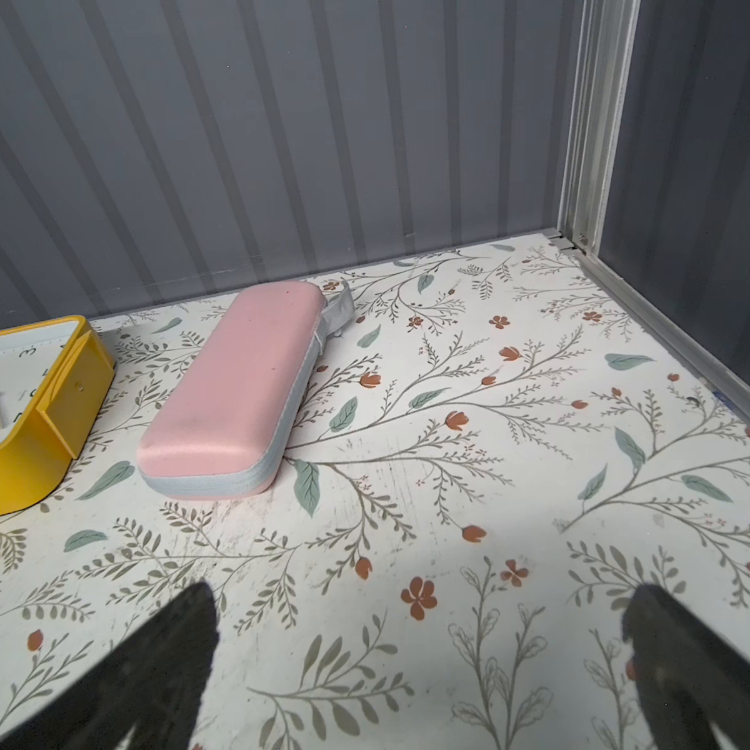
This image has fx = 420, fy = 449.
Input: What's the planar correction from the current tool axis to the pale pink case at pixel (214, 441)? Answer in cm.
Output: Left 11.5 centimeters, down 4.5 centimeters.
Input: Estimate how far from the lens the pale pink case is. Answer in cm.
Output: Roughly 22.4 centimeters.
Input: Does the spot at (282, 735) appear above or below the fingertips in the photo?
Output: Below.
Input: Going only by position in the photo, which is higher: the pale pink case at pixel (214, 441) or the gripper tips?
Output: The pale pink case at pixel (214, 441).
